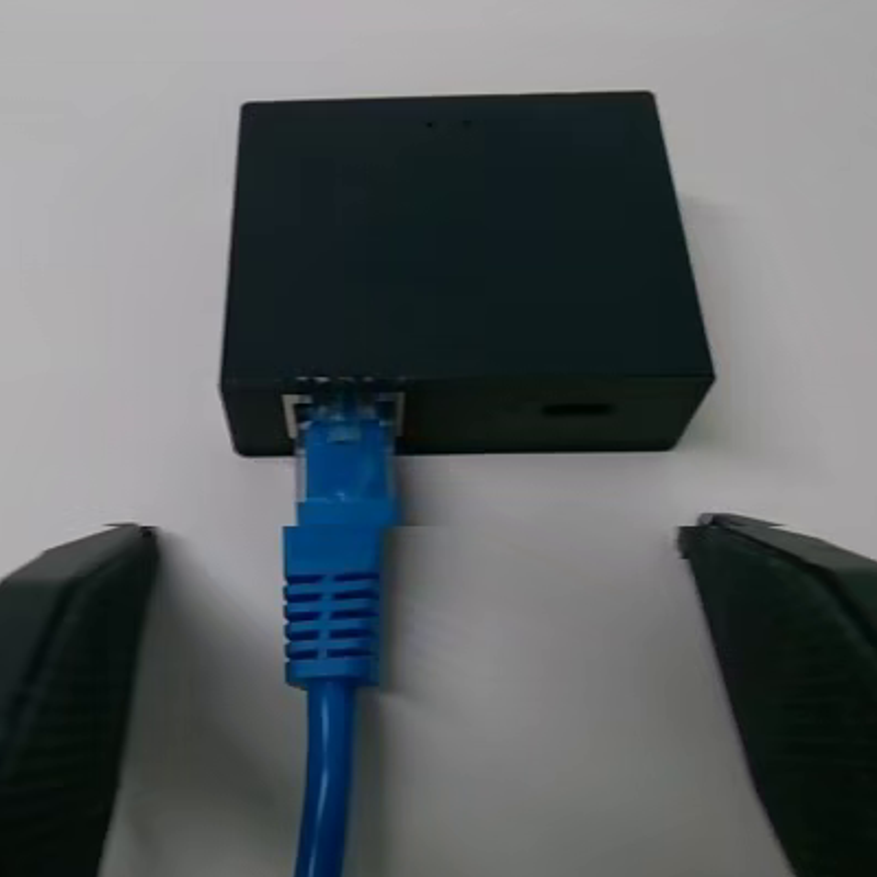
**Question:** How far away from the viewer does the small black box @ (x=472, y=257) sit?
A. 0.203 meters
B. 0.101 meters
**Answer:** B

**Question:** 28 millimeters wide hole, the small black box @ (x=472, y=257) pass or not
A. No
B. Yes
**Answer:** A

